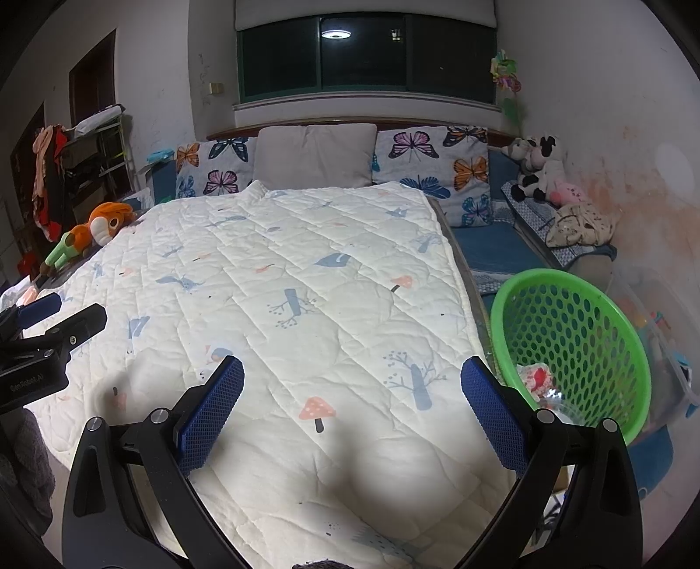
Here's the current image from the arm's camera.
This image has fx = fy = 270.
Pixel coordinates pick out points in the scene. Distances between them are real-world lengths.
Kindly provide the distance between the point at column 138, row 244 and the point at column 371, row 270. approx. 507 millimetres
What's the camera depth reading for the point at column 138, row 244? approx. 450 millimetres
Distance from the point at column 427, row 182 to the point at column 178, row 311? approx. 1090 millimetres
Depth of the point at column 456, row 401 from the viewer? approx. 193 millimetres
